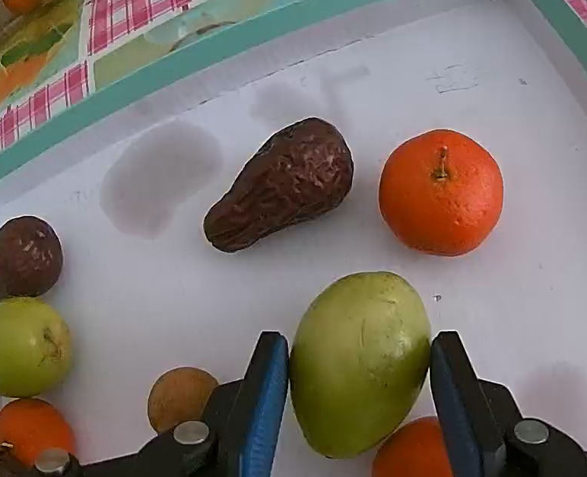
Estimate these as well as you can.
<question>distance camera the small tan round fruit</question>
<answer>The small tan round fruit appears at a camera distance of 13.5 cm.</answer>
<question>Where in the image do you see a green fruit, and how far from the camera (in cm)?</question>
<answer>[360, 360], 10.8 cm</answer>
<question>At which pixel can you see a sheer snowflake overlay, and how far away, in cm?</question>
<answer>There isn't a sheer snowflake overlay in this view.</answer>
